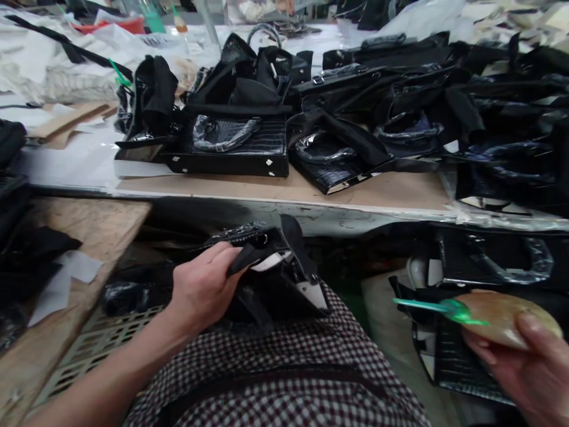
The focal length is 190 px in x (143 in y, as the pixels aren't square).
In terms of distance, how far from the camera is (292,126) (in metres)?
0.373

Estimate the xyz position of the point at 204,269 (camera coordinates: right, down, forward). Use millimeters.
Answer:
(-79, 73, 186)

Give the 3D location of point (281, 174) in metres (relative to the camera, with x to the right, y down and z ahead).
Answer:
(-0.006, -0.105, 0.373)

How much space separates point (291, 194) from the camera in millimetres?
384

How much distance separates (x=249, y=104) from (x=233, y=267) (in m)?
0.407

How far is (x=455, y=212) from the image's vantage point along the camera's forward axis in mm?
352

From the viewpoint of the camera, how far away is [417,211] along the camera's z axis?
35.8cm

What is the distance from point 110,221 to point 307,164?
17.78 inches

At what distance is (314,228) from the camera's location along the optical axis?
0.502 meters

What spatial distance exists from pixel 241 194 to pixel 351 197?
0.226 metres

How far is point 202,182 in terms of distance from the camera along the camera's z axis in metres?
0.416

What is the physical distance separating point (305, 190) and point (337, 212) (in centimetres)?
9.2

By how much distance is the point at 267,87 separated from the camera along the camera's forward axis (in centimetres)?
33.3

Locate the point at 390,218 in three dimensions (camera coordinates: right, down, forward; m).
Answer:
(0.222, 0.015, 0.383)

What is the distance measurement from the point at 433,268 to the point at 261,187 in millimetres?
448

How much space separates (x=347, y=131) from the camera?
35.5cm

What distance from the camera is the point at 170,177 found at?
1.404 ft

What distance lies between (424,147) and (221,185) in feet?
1.525
